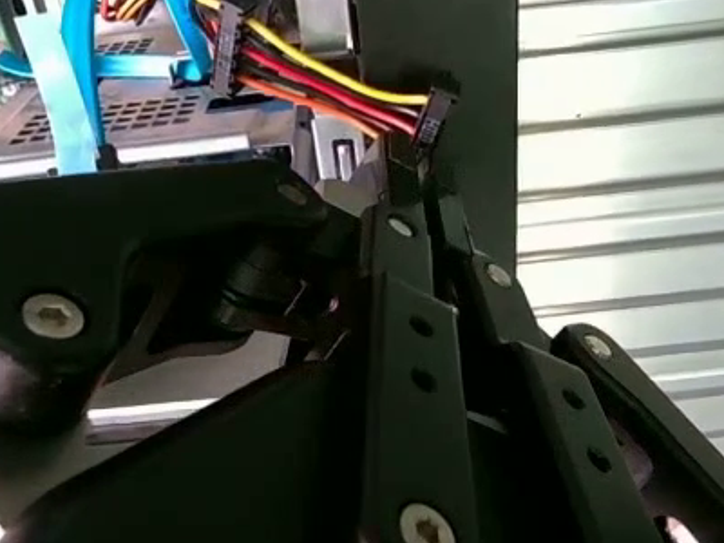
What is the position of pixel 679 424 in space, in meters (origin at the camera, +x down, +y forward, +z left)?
(0.023, 0.112, -0.049)

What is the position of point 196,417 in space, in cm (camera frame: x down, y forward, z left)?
(1.5, 7.6, 1.7)

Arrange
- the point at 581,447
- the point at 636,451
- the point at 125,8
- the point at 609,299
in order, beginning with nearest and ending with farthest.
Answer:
the point at 581,447 → the point at 636,451 → the point at 125,8 → the point at 609,299

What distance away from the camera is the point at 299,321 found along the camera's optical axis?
116 millimetres

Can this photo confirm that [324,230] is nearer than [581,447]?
No

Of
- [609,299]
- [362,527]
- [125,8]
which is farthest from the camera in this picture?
[609,299]

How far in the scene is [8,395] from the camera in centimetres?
6.8

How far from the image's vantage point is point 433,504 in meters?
0.07

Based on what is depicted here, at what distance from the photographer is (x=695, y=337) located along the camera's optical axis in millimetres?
445

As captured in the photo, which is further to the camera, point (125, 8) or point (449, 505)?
point (125, 8)

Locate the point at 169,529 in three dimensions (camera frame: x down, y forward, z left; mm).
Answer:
(22, 63, 17)

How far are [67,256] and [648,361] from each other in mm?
435

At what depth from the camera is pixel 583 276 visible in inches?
16.43

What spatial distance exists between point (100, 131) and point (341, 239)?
6.0 centimetres

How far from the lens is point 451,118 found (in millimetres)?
169

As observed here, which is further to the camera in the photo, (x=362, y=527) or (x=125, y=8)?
(x=125, y=8)

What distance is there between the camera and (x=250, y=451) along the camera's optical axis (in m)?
0.07

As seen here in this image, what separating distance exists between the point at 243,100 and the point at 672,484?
17.3 centimetres

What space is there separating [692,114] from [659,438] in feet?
0.99

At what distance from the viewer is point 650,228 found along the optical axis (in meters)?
0.40

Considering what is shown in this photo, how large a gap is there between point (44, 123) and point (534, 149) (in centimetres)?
24.1

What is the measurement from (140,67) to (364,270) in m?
0.18

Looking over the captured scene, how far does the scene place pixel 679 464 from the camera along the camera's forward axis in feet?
0.34
